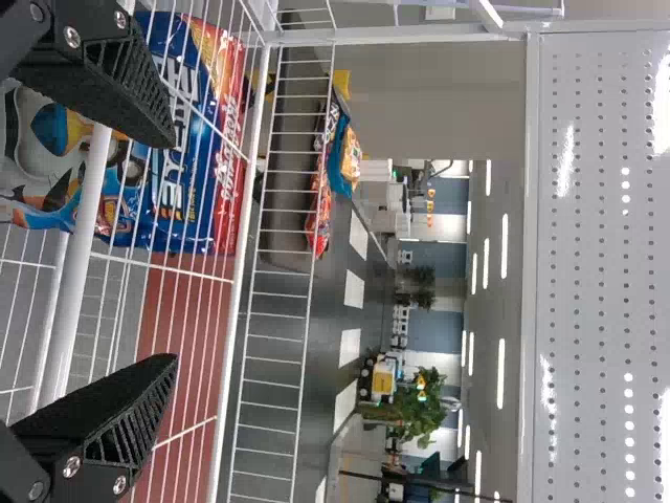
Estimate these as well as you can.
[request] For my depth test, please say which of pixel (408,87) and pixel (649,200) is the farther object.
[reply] Pixel (408,87), I'd say.
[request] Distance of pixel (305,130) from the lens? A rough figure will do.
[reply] Looks like 1.3 m.
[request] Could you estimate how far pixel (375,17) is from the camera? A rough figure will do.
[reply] It's roughly 1.7 m from the lens.
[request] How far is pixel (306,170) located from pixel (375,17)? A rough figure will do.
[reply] About 0.8 m, straight-line.
